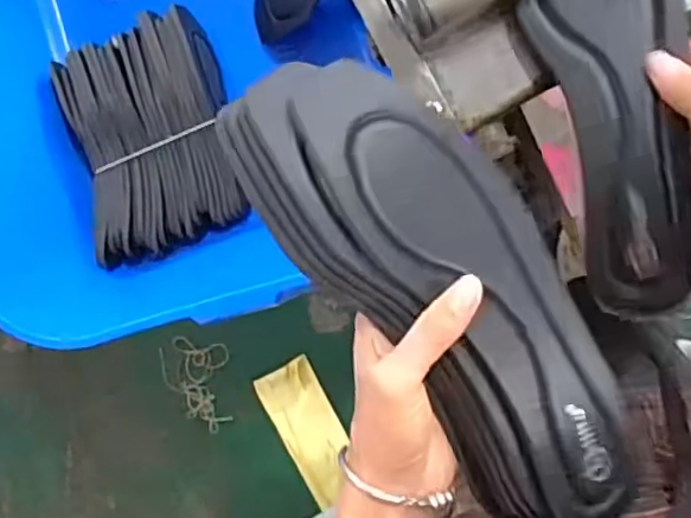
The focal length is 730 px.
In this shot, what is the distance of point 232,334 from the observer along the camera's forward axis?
4.532ft

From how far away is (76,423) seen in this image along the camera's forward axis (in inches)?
55.35

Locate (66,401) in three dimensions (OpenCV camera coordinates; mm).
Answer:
(-535, 272, 1394)

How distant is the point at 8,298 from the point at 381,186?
1.711ft

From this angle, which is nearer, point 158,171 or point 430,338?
point 430,338

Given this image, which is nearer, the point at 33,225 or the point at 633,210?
the point at 633,210

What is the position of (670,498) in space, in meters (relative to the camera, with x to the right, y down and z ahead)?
(0.161, 0.118, 0.379)

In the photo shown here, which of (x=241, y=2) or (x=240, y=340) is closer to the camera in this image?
(x=241, y=2)

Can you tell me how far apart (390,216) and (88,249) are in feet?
1.83

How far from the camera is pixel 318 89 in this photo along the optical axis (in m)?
0.33

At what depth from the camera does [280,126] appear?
33.2 cm

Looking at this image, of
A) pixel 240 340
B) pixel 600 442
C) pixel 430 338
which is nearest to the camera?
pixel 430 338

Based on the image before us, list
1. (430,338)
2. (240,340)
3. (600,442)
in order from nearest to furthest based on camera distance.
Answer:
(430,338) < (600,442) < (240,340)

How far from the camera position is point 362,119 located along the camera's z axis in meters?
0.34

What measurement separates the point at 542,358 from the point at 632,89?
15.1 cm

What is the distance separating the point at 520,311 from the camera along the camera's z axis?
348 millimetres

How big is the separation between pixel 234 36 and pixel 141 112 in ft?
0.50

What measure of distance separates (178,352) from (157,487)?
26.7 centimetres

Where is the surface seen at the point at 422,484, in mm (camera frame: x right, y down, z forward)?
(36, 105, 350)

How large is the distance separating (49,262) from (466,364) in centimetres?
56.7

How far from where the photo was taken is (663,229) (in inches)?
15.16

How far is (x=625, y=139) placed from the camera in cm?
38.7

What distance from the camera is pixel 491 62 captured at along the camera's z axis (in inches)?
16.24
